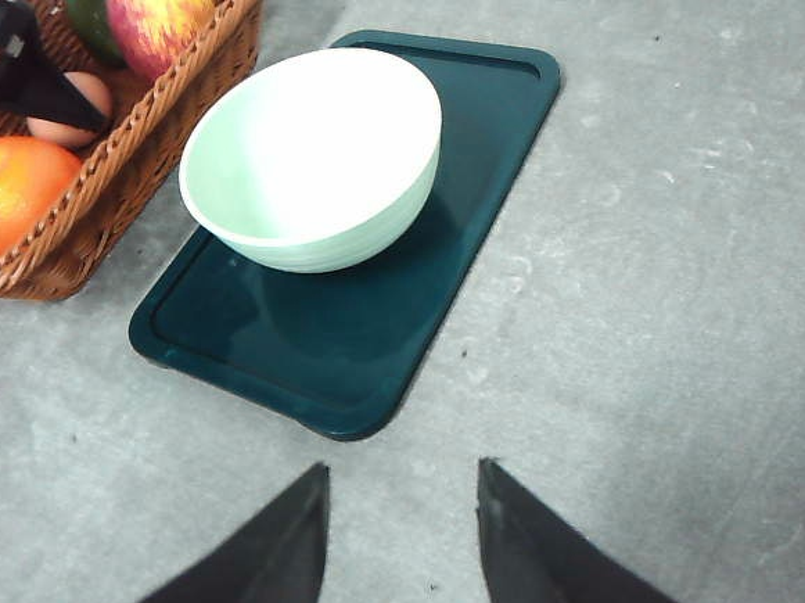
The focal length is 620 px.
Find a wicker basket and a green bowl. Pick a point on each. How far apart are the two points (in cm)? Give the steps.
Wicker basket: at (153, 137), depth ~ 38.0 cm
Green bowl: at (311, 153), depth ~ 36.3 cm
Difference in the image plane ~ 9.8 cm
Depth difference = 38.0 - 36.3 = 1.7 cm
Total distance = sqrt(difference in the image plane**2 + depth difference**2) = sqrt(9.8**2 + 1.7**2) = 9.9 cm
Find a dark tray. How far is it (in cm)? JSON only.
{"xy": [363, 345], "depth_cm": 31.3}
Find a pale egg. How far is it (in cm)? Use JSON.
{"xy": [93, 94], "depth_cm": 40.4}
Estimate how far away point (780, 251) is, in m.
0.297
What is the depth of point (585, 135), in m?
0.358
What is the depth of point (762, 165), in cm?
32.3
